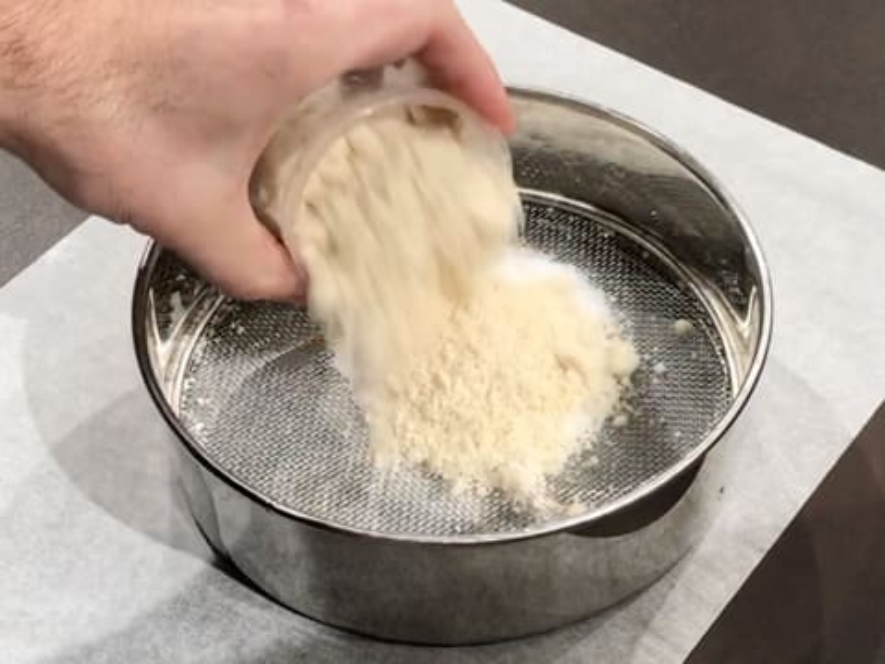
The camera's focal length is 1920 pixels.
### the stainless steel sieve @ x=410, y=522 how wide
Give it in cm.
20.7 cm

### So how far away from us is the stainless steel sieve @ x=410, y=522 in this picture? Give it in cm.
62.0 cm

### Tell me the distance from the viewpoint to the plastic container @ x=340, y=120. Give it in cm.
57.2 cm

